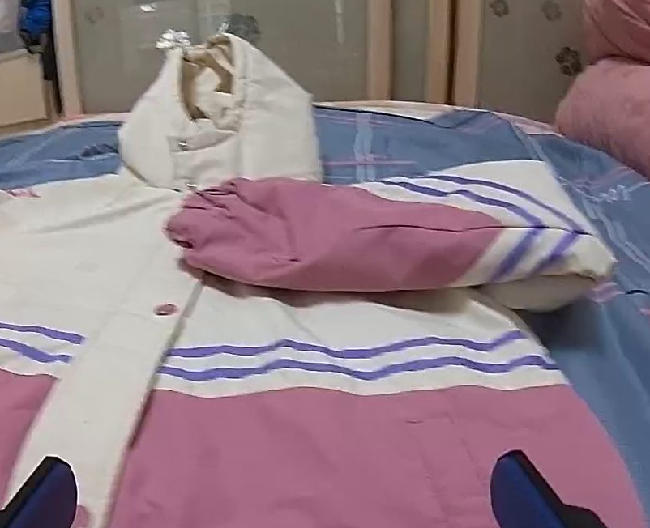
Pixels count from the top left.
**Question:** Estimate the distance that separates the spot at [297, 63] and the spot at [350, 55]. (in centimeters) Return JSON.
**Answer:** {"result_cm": 12.7}

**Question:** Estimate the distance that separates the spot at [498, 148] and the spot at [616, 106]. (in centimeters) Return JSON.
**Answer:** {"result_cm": 24.5}

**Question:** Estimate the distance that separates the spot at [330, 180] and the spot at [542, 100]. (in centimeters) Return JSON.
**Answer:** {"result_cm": 86.4}

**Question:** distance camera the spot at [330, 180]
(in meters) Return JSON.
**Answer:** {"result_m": 0.619}

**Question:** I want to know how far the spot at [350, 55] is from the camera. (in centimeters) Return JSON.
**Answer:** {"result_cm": 113.2}

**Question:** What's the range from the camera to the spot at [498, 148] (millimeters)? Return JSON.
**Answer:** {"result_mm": 819}

